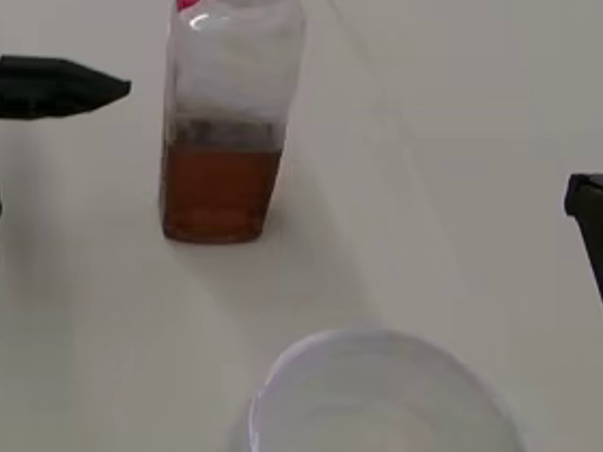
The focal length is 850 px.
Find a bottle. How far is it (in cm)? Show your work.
Location: (237, 31)
Opposite edges: (169, 78), (293, 92)
Span in pixels = sqrt((293 - 169)**2 + (92 - 78)**2) = 125 px
Actual span ~ 5.3 cm
Depth = focal length * actual span / span in pixels = 850 * 5.3 / 125 = 36.0 cm
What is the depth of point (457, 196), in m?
0.470
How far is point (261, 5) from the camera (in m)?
0.335
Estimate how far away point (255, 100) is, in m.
0.360
